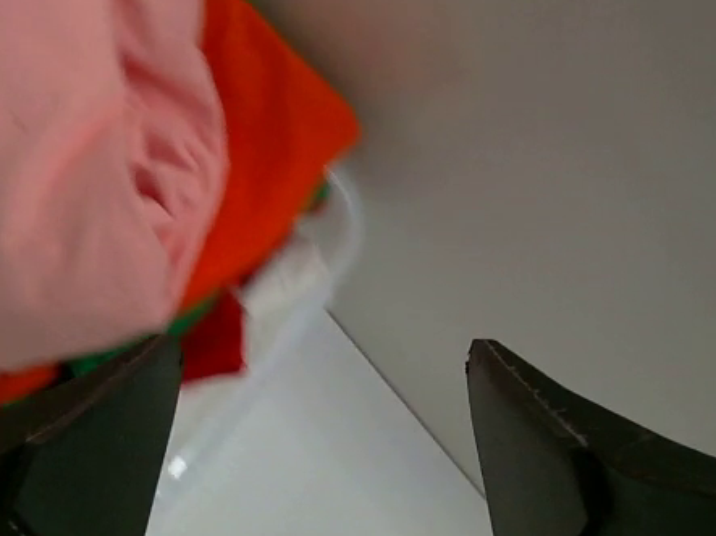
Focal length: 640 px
- point <58, 467>/point <644, 150> closer to camera: point <58, 467>
- estimated depth of point <141, 247>: 0.268 m
- point <8, 459> z-depth: 0.077 m
